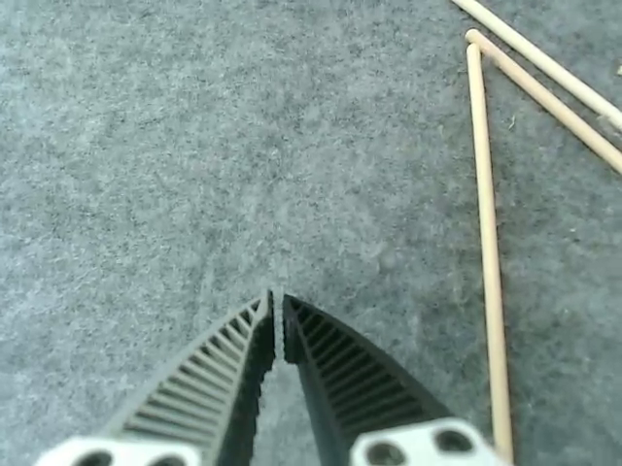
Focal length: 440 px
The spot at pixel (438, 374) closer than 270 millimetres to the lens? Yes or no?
yes
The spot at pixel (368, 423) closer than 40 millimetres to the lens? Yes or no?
no
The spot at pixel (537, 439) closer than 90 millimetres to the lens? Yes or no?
no
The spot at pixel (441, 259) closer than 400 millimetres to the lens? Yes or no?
yes
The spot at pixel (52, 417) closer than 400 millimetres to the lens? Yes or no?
yes
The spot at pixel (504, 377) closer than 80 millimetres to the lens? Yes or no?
no
